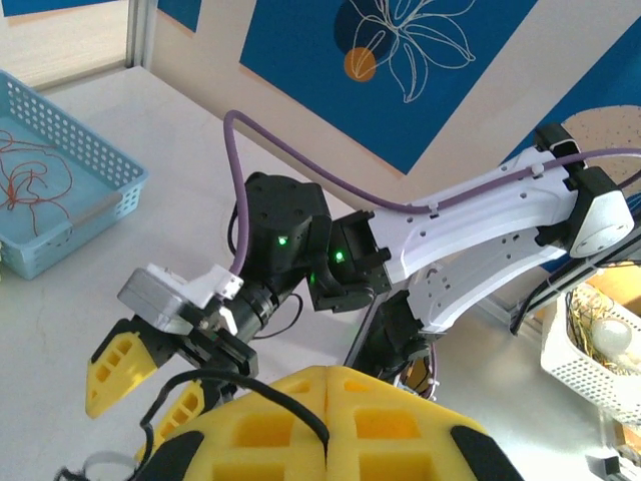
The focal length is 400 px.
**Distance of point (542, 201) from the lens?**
I'd estimate 0.349m.

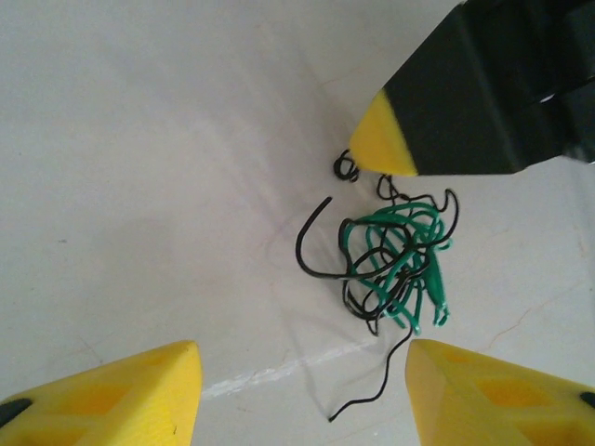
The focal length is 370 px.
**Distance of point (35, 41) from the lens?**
I'd estimate 0.152m.

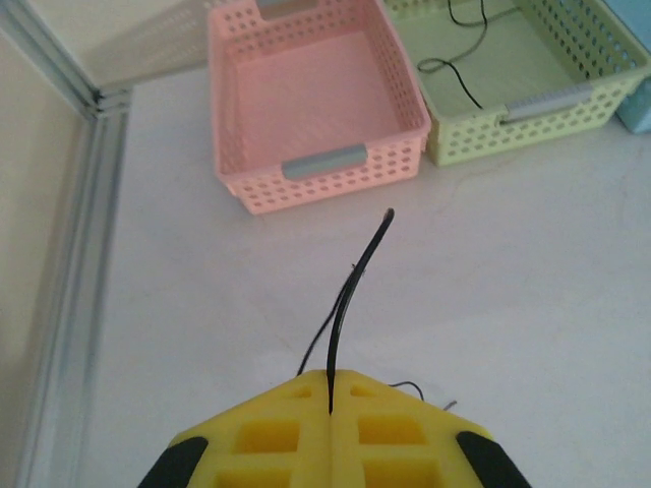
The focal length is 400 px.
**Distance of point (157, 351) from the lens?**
I'd estimate 0.394m.

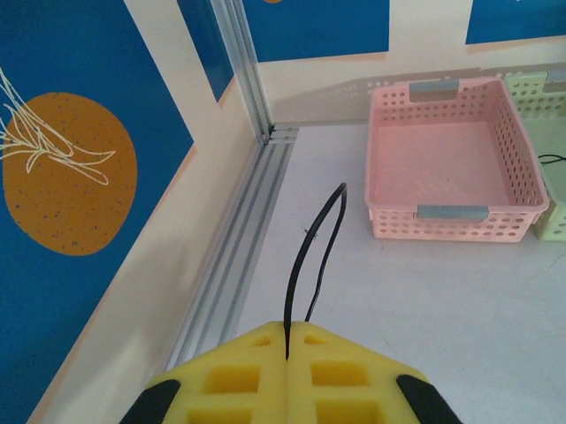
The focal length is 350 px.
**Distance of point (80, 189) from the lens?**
I'd estimate 0.351m.

